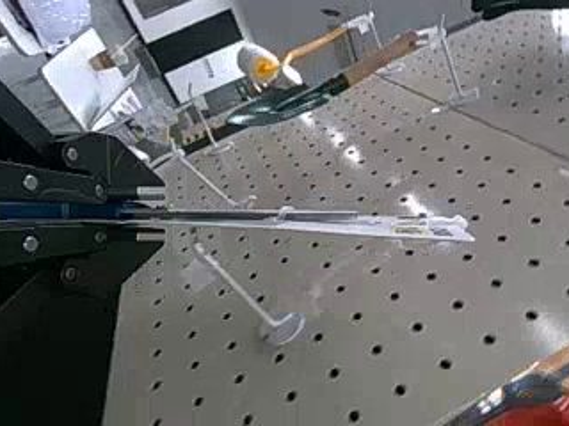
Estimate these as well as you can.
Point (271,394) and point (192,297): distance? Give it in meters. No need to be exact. ~0.13 m
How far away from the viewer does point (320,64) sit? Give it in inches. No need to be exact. Looks like 205 in.
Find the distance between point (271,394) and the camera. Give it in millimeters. It's about 238 mm away.
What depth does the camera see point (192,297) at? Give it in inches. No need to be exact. Its depth is about 13 in.
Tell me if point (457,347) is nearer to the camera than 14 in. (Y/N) Y
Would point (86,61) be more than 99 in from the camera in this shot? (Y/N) N
